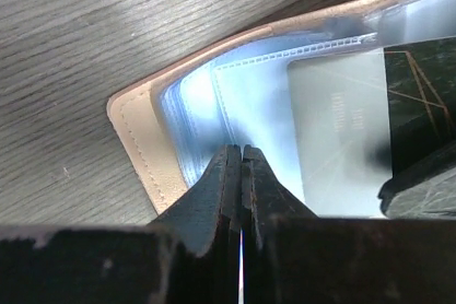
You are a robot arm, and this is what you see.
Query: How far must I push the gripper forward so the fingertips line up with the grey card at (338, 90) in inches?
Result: 0.4 inches in the pointing direction.
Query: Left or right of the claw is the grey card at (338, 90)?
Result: Right, that's it.
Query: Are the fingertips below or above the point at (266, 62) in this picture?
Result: In the picture, the fingertips are below the point at (266, 62).
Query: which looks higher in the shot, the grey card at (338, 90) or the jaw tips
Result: The grey card at (338, 90) is higher in the shot.
